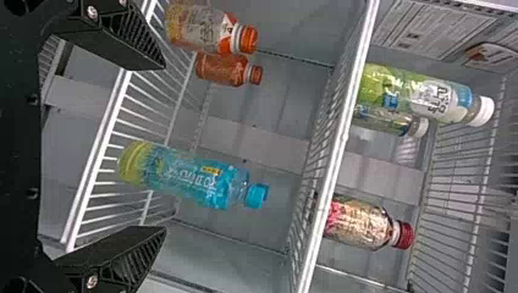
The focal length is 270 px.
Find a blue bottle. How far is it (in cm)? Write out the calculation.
Pixel: (160, 167)
Endpoints: (120, 158), (265, 198)
Apparent size = sqrt((265 - 120)^2 + (198 - 158)^2) = 150 px
Actual size: about 20.7 cm
Depth = focal length * actual size / apparent size = 270 * 20.7 / 150 = 37.3 cm
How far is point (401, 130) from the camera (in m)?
0.492
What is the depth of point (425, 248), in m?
0.592
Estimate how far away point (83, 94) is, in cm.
68.4
